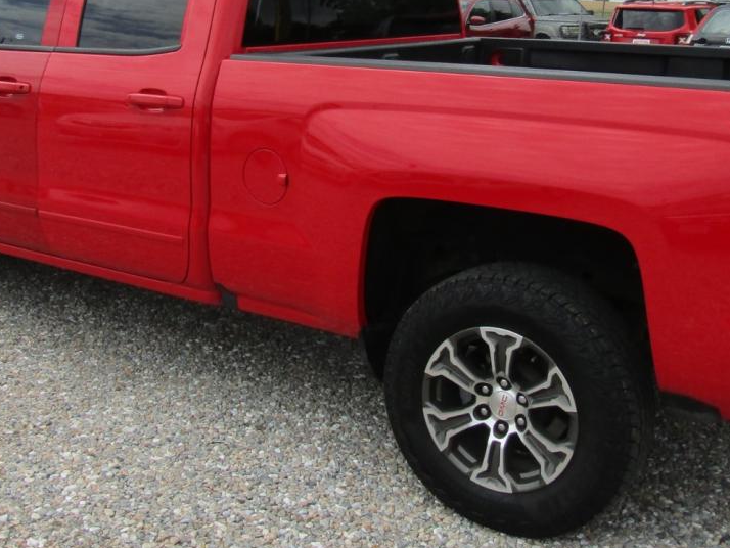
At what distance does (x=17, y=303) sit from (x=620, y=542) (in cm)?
313

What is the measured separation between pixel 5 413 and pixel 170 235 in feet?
3.07

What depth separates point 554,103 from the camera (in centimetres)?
270

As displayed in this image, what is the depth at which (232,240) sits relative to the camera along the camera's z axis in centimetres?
339

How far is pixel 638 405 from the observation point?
277 cm

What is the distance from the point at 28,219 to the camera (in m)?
3.97

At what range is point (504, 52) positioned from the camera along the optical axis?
15.4 ft

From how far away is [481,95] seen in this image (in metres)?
2.80

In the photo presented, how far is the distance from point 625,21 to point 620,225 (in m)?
15.1

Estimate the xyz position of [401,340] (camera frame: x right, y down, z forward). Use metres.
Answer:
(0.11, 0.20, 3.09)

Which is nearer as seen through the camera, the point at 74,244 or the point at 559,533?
the point at 559,533

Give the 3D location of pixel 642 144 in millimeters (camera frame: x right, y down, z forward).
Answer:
(721, -339, 2575)

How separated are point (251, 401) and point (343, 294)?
0.91 m

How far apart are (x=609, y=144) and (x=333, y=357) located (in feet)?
6.83

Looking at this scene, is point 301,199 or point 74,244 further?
point 74,244

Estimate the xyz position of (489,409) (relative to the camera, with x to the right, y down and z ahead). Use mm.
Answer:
(368, 399, 3011)

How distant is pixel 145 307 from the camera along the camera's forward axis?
484cm

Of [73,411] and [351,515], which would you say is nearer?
[351,515]

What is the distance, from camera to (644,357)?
3.10 meters

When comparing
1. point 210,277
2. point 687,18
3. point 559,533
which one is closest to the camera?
point 559,533

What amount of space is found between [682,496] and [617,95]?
1.45 meters

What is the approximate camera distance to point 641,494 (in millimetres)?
3348

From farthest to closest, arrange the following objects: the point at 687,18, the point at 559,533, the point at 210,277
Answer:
the point at 687,18, the point at 210,277, the point at 559,533
